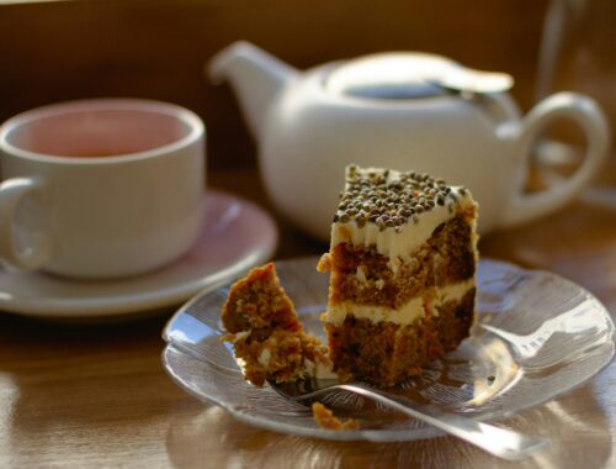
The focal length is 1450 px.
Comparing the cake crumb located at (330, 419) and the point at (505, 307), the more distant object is the point at (505, 307).
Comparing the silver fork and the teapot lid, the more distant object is the teapot lid.
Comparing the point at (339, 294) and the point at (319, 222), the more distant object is the point at (319, 222).
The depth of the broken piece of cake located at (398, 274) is 64.0 centimetres.
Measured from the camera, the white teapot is 73.1 centimetres away.
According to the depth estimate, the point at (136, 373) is 66.6 centimetres from the camera.
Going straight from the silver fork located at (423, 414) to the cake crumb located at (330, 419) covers 3.8 centimetres.
